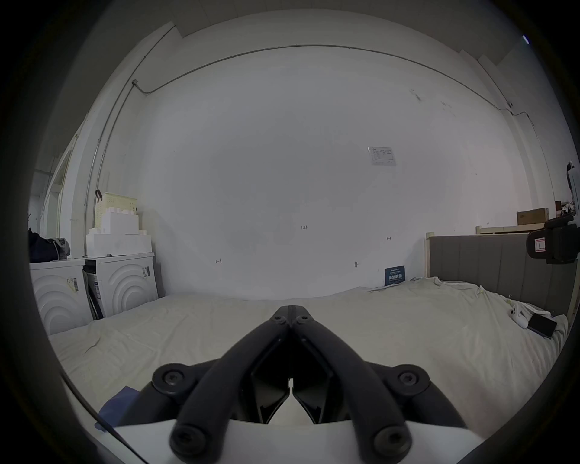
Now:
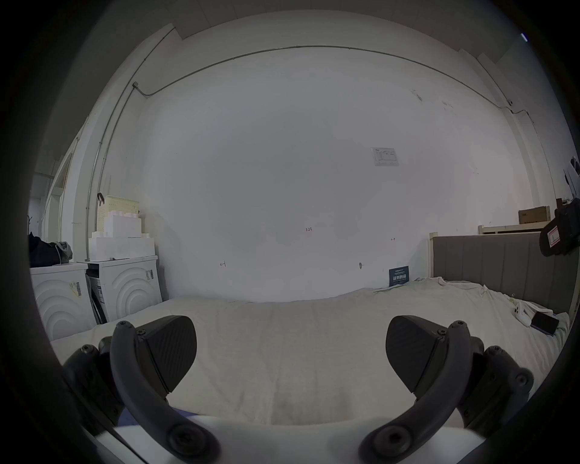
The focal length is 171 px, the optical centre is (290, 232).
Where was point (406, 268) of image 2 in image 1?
[402, 268]
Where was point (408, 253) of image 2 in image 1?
[404, 252]
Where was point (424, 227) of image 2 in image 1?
[420, 227]
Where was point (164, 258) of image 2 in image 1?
[161, 255]
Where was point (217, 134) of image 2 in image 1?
[214, 132]
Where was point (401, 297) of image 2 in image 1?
[396, 297]
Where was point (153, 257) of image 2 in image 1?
[150, 254]
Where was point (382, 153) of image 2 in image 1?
[379, 152]
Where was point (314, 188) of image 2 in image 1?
[310, 186]
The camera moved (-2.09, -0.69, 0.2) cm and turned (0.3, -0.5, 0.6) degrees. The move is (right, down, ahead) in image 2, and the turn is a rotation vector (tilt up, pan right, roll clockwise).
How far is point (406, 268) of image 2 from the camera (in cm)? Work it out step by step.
In image 1: (402, 268)
Lens distortion: too large to triangulate
Estimated depth: about 108.3 cm
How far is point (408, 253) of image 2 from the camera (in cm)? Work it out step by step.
In image 1: (404, 252)
Lens distortion: too large to triangulate
Estimated depth: about 108.9 cm
